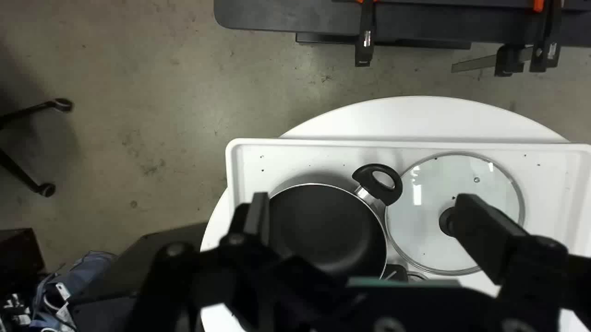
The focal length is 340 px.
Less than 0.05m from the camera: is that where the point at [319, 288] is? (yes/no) no
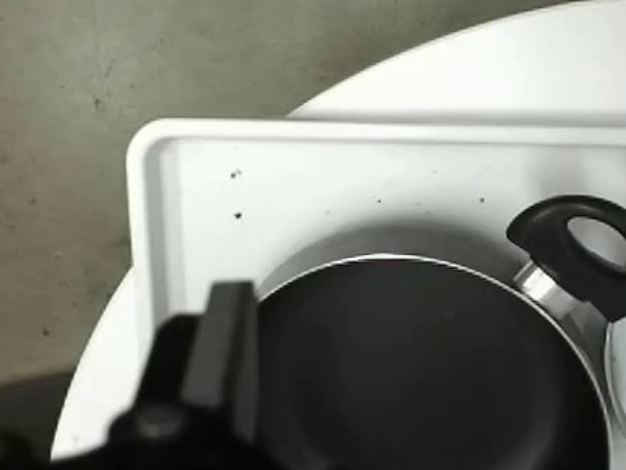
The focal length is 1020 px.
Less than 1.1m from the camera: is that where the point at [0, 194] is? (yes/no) no
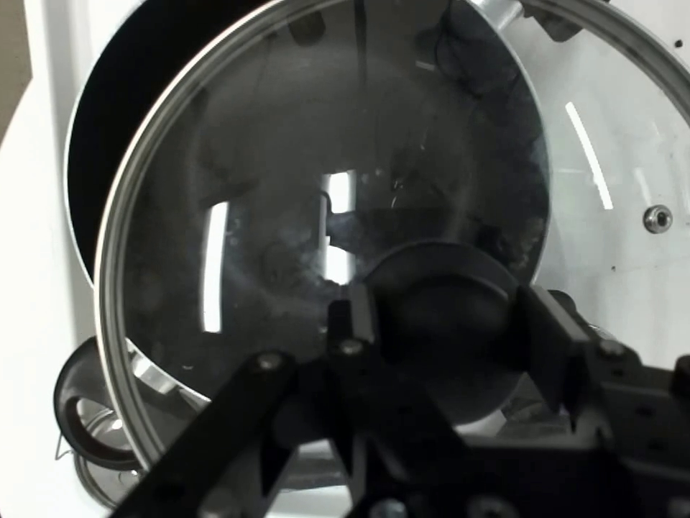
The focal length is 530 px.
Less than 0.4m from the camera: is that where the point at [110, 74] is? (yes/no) yes
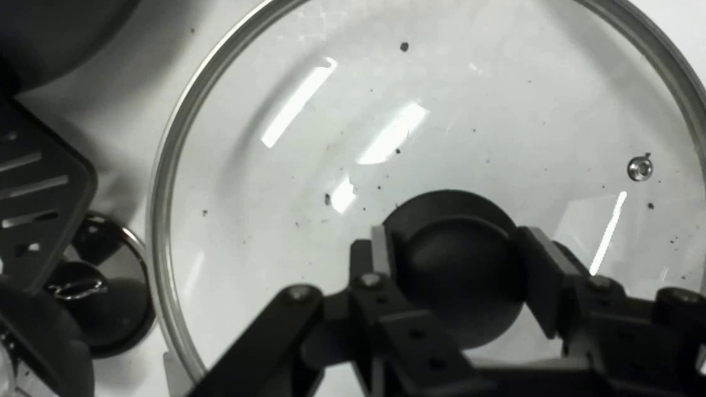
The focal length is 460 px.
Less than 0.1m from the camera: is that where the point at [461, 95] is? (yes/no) no
